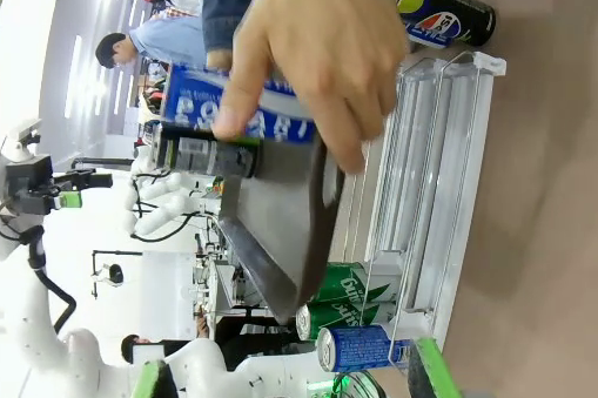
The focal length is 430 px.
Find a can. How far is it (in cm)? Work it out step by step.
Location: (348, 349)
Edge pixels: (363, 327), (365, 369)
Size in pixels = √((365 - 363)² + (369 - 327)²) = 42 px
Real size ≈ 4.9 cm
Depth = focal length × real size / size in pixels = 430 × 4.9 / 42 = 50.2 cm
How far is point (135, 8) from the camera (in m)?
5.323
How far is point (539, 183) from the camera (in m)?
0.374
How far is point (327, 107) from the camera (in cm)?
25.8
